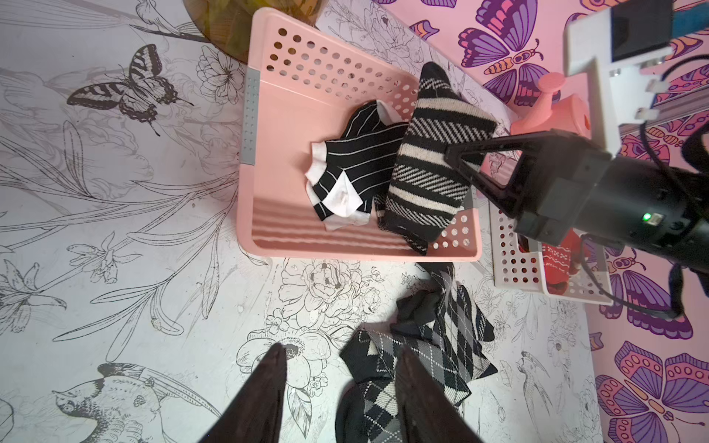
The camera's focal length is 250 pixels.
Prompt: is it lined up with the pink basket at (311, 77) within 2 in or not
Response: no

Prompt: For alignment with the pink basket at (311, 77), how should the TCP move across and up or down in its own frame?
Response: left by 1.4 in, up by 3.7 in

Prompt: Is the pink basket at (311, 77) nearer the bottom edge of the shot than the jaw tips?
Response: no

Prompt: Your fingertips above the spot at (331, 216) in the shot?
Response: no

